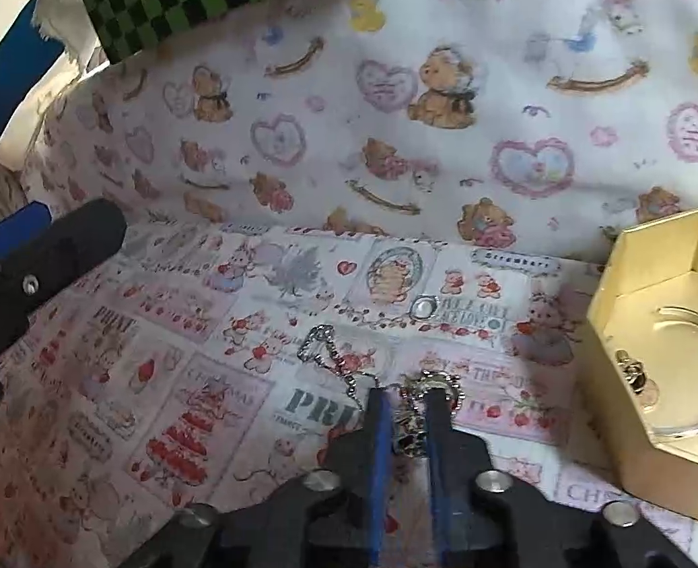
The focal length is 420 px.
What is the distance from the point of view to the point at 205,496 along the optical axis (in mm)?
145

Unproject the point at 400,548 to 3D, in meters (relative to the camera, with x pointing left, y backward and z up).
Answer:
(-0.014, -0.113, -0.086)

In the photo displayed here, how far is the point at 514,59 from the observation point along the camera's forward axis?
0.130 m

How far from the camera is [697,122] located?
10.6 centimetres

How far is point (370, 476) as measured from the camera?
8.1 centimetres

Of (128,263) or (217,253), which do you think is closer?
(217,253)

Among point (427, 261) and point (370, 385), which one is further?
point (427, 261)

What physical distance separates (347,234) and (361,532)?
185 mm

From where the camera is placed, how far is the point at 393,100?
0.166m

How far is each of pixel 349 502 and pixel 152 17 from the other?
21.6 cm

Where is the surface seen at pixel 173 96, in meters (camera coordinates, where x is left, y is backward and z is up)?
(0.111, -0.218, 0.113)

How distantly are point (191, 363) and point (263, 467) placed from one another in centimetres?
7.5

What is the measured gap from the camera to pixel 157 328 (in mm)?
223

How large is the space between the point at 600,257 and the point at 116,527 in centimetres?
26.1

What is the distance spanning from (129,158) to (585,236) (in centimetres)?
31.9

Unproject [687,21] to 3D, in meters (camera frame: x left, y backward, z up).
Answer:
(-0.108, -0.082, 0.091)

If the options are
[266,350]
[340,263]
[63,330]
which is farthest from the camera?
[63,330]

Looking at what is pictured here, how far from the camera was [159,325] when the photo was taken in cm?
22.4

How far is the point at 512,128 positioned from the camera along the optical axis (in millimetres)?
151

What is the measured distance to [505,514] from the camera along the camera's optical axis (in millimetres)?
66

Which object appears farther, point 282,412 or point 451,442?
point 282,412

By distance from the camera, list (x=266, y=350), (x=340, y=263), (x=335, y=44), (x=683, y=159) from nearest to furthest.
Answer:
(x=683, y=159) → (x=335, y=44) → (x=266, y=350) → (x=340, y=263)

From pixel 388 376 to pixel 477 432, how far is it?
0.045 metres
